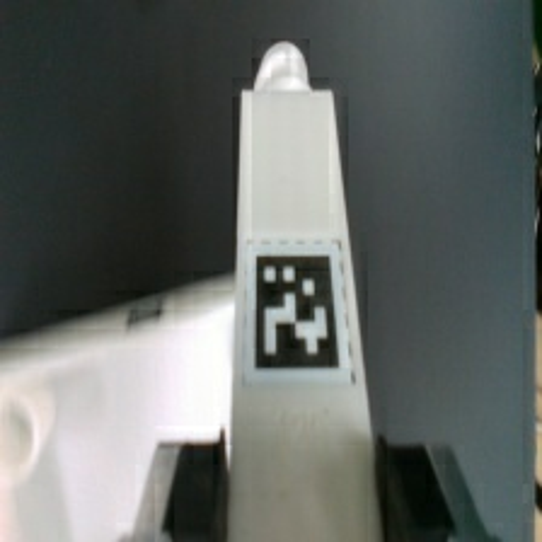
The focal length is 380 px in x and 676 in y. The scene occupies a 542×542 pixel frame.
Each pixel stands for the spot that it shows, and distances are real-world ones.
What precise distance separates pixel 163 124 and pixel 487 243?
243 mm

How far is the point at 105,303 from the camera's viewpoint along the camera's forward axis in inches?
9.88

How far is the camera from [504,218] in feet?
0.964

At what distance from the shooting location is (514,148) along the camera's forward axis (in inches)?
11.34

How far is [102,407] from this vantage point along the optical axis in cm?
25.8

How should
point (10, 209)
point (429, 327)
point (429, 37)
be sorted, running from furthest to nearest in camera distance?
point (429, 327) → point (429, 37) → point (10, 209)

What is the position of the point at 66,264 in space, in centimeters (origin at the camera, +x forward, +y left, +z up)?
(24.4, 13.3, 0.1)

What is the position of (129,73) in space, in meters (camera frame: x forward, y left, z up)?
(0.238, 0.090, 0.067)

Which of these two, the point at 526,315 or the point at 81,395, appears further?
the point at 526,315

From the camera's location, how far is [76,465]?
26.1 centimetres

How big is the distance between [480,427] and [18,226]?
347mm

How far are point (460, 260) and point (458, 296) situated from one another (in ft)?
0.053

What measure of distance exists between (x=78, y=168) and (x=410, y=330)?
239 millimetres

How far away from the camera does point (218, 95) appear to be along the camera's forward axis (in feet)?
0.812

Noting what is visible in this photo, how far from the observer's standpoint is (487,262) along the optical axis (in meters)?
0.296

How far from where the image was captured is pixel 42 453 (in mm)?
256

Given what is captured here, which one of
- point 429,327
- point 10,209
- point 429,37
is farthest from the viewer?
point 429,327

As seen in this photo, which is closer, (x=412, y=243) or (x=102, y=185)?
(x=102, y=185)

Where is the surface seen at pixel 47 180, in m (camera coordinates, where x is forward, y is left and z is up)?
(0.237, 0.140, 0.030)

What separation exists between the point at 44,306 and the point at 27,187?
0.141 feet

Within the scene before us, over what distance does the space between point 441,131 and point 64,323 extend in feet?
0.882

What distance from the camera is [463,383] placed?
1.003 feet
